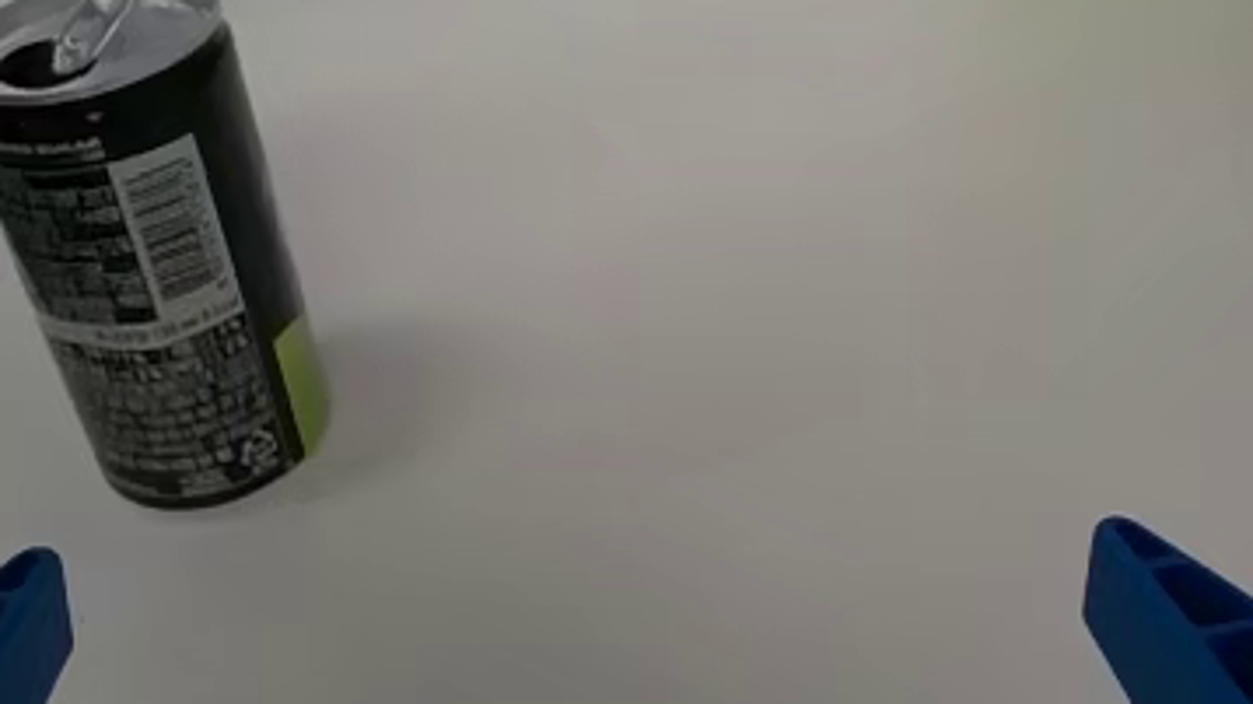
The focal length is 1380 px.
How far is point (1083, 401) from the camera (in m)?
0.292
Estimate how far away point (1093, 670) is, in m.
0.235
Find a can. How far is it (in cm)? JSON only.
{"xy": [127, 162], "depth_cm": 24.7}
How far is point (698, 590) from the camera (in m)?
0.260
